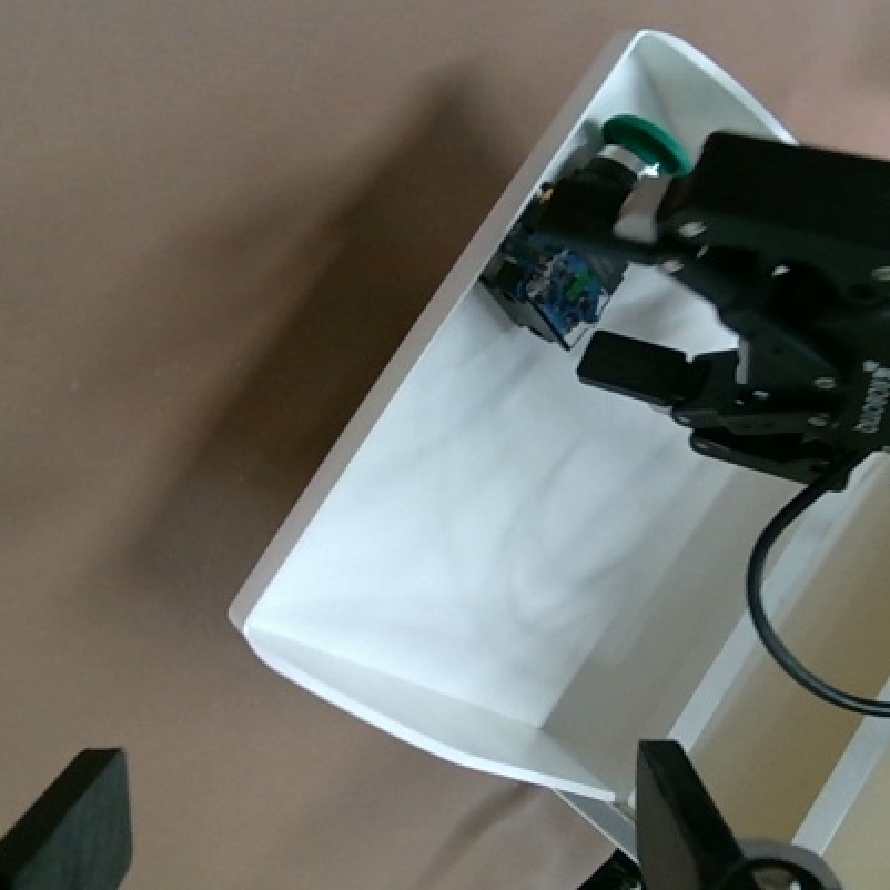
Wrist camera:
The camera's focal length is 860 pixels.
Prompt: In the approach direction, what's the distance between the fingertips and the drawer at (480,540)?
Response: ~22.2 centimetres

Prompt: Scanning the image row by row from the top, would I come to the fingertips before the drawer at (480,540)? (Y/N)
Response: N

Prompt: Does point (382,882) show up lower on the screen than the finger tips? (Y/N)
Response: Y

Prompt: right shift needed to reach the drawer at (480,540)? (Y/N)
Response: Y

